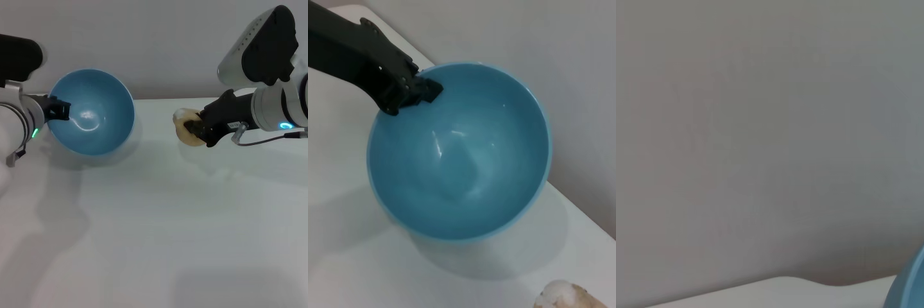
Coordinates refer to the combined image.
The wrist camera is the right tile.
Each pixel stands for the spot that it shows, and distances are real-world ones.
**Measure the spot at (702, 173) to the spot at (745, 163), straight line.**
They're about 3.1 cm apart.

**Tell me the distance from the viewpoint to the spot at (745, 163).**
Roughly 28.0 cm from the viewpoint.

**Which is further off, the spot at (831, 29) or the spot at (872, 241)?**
I think the spot at (872, 241).

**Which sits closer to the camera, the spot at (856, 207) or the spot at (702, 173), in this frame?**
It's the spot at (702, 173).

